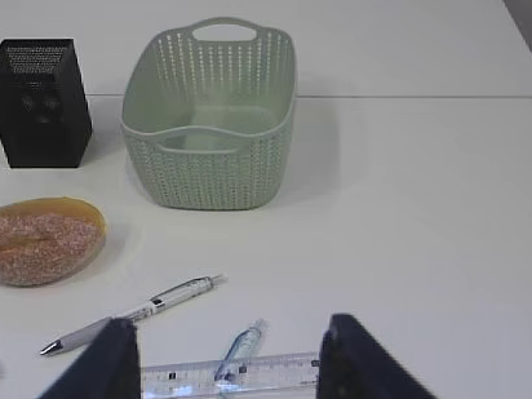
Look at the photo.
The tool-frame vertical offset from the gripper line to the ruler at 229,376 comes out to 21.7 cm down.
The lateral move that lines the hand up with the ruler at 229,376 is 0.7 cm to the right.
Moving straight along its axis, the tool tip reaches the level of the ruler at 229,376 after 24.9 cm.
